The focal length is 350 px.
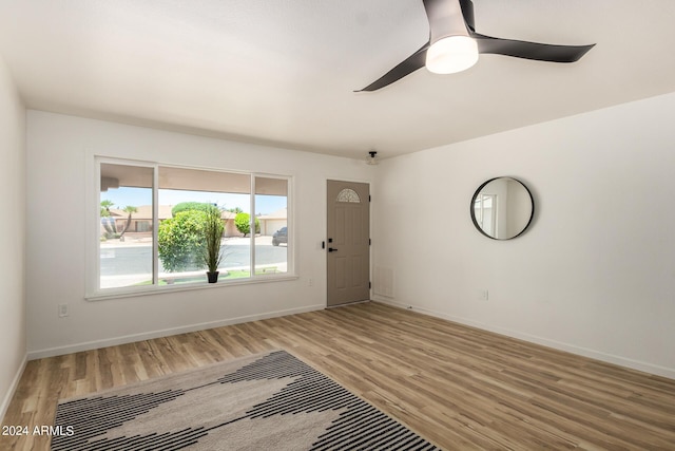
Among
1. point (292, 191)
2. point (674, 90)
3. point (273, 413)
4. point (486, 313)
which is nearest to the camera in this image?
point (273, 413)

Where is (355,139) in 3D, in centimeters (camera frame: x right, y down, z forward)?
(24, -111, 457)

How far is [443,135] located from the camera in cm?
442

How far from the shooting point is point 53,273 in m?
3.55

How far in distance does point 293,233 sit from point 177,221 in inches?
62.8

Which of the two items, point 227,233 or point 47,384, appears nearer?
point 47,384

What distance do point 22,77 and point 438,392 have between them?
13.2ft

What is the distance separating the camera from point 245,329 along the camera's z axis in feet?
14.6

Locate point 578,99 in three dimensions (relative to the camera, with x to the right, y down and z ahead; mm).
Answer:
(2155, -1122, 3162)

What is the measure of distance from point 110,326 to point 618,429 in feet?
14.9

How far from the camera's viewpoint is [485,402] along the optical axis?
8.52 feet

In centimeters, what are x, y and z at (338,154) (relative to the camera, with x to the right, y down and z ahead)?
(1, -111, 553)

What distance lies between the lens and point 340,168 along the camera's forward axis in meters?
5.69

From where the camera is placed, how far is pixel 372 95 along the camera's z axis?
10.1ft

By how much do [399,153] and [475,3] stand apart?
3651 millimetres

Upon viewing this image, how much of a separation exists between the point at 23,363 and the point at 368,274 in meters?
4.45

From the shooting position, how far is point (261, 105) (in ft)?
10.8

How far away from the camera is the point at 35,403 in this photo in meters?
2.57

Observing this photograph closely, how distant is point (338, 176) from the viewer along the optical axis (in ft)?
18.6

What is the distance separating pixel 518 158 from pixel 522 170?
146 millimetres

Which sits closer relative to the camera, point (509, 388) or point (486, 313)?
point (509, 388)

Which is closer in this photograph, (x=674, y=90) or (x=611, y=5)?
(x=611, y=5)

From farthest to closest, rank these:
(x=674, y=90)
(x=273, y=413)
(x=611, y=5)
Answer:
(x=674, y=90) → (x=273, y=413) → (x=611, y=5)
